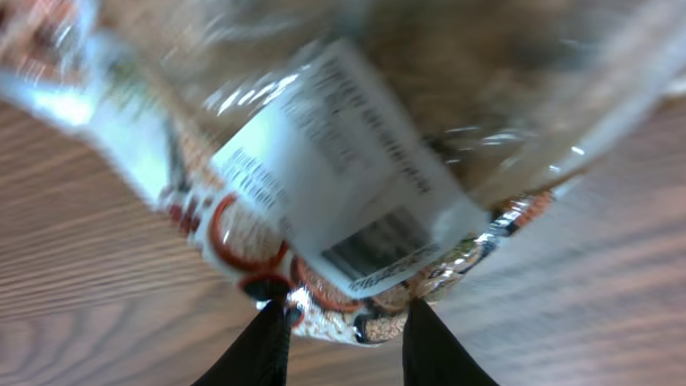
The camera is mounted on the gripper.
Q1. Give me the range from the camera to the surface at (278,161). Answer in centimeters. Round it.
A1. 9 centimeters

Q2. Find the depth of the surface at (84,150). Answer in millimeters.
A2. 118 millimeters

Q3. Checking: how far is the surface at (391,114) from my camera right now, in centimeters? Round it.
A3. 9 centimeters

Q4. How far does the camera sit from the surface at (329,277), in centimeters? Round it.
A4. 10 centimeters

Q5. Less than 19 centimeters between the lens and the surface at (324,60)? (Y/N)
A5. Y

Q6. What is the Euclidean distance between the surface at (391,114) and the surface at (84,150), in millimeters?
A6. 100 millimeters

